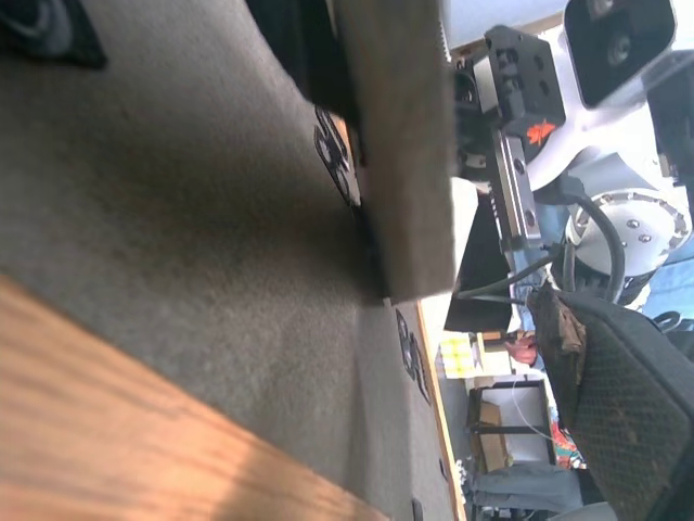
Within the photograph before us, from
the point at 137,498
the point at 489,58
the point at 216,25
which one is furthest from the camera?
the point at 489,58

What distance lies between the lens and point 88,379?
0.179 feet

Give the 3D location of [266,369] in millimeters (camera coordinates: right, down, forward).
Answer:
(-13, 17, 69)

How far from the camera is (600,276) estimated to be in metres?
0.261

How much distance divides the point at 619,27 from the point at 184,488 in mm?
169

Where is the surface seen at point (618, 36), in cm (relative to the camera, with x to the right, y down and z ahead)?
(8.8, -7.2, 13.5)

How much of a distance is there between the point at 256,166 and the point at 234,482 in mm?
58

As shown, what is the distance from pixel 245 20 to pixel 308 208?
68mm

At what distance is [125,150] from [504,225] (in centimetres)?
14.1

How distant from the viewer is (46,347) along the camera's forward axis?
5.1cm

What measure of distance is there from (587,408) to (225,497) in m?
0.068

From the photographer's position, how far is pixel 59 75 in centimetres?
6.3

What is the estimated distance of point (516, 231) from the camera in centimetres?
16.3

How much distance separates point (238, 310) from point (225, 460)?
0.027m

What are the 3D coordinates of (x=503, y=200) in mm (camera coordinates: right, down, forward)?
(62, -24, 168)

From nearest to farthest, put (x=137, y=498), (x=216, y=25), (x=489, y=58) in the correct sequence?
1. (x=137, y=498)
2. (x=216, y=25)
3. (x=489, y=58)

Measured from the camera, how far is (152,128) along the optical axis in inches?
3.09

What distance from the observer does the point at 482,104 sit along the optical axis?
167mm

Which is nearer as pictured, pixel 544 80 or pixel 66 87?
pixel 66 87

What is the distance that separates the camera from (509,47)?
0.528 ft

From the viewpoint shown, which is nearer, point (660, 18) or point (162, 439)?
point (162, 439)

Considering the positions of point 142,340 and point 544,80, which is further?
point 544,80

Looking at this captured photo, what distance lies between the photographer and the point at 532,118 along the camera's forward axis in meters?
0.162
